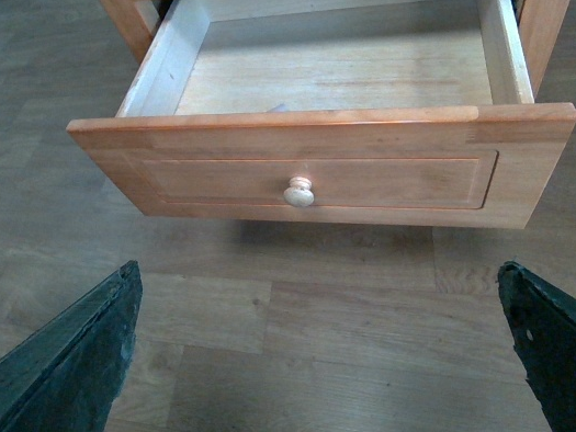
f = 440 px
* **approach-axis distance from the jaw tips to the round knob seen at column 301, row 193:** 0.22m
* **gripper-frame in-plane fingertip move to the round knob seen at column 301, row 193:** 0.01m to the right, 0.12m down
